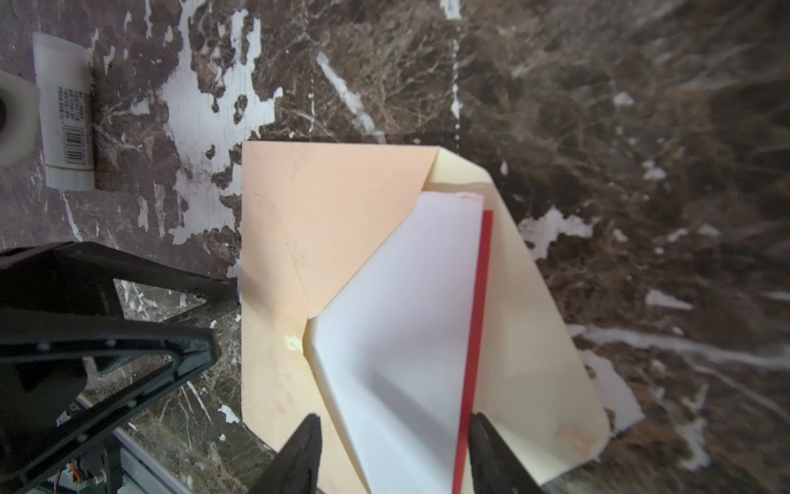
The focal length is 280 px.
Suppose the white glue stick at 70,163 is pushed on its left side, camera view. Does it slide toward the envelope at 327,198?
yes
Is the white glue stick at 70,163 in the direction the gripper goes when it moves left in the camera image?
yes
Suppose a person claims the white glue stick at 70,163 is farther from the lens than the envelope at 327,198. Is that person wrong or right?
right
